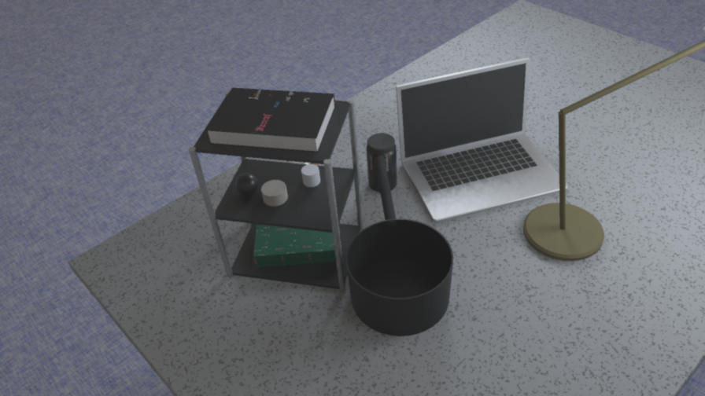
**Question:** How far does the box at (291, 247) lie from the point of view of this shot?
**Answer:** 1.31 metres

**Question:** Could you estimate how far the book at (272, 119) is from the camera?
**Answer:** 1.09 metres

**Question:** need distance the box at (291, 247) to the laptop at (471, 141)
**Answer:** 0.54 metres

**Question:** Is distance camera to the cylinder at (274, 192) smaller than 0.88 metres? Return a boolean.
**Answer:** false

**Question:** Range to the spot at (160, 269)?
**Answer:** 1.34 metres

